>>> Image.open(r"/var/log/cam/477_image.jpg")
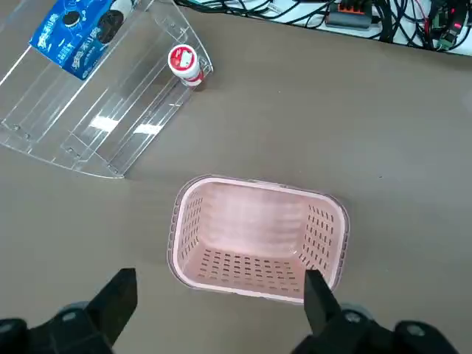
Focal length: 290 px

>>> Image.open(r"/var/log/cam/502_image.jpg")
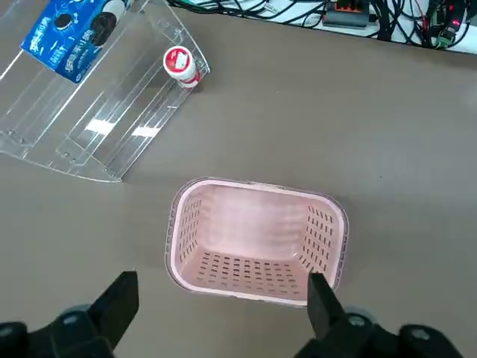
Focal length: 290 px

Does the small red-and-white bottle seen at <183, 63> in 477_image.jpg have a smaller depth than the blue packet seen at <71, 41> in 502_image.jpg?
no
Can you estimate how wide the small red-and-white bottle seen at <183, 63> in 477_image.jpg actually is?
0.054 m
